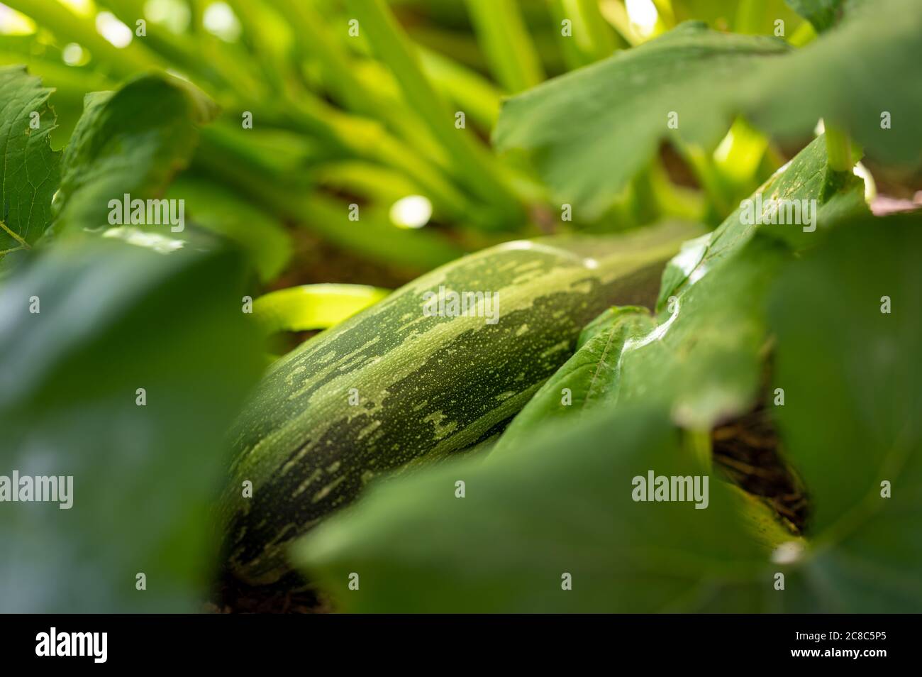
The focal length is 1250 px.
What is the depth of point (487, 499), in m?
0.344
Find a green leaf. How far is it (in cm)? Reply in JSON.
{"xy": [543, 531], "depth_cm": 34.5}
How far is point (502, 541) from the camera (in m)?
0.343
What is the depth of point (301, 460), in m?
0.497
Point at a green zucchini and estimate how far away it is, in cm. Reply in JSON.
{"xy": [418, 382], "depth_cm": 51.4}
